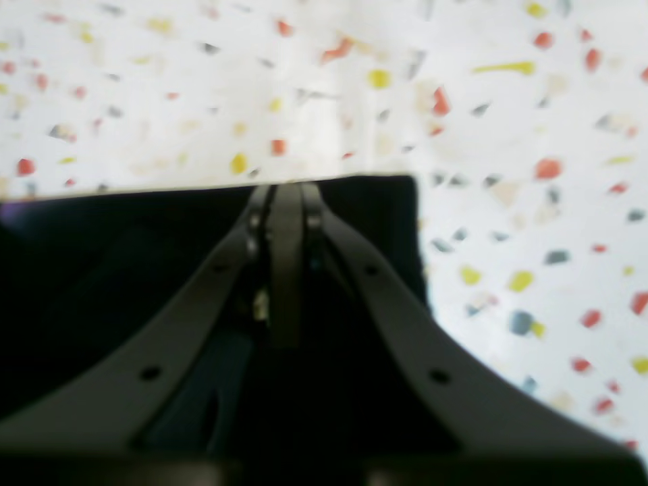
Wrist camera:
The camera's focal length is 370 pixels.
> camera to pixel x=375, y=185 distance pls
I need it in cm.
19.9 cm
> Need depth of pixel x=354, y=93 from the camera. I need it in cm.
19.7 cm
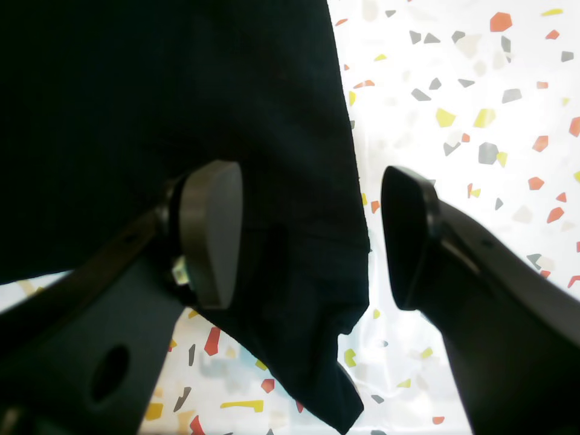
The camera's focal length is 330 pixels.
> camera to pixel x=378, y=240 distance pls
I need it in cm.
21.3 cm
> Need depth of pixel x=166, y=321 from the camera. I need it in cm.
8.7 cm
